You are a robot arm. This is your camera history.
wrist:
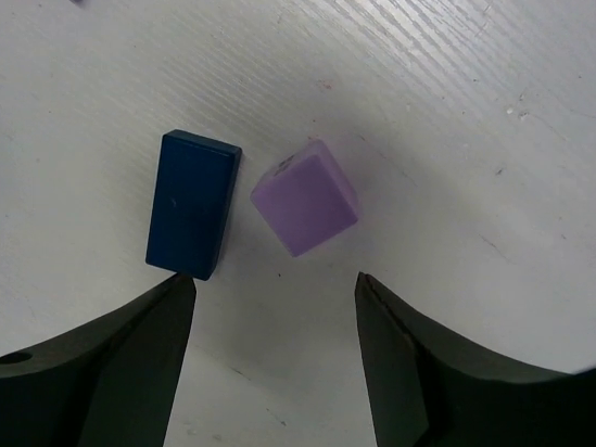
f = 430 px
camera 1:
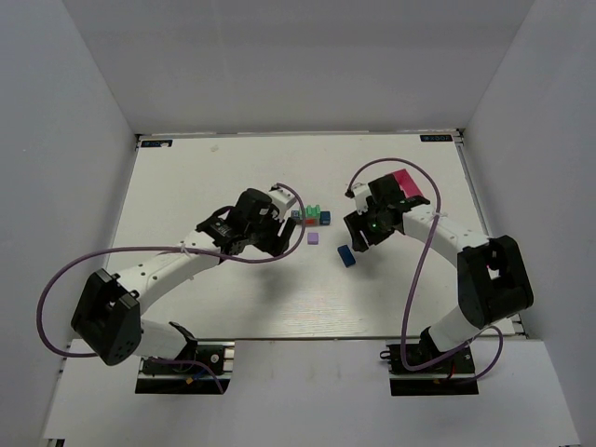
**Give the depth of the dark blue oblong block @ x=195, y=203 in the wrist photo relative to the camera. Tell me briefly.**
Looks like 174 mm.

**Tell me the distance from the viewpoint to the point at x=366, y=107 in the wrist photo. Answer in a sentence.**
The depth is 168 mm.

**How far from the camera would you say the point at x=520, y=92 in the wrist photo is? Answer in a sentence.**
It's roughly 160 mm from the lens.

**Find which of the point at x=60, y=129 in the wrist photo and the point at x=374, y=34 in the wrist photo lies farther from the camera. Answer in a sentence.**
I'd go with the point at x=60, y=129 in the wrist photo.

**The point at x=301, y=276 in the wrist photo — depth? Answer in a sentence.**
It's 198 mm away.

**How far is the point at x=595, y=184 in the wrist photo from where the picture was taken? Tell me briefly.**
170 mm from the camera.

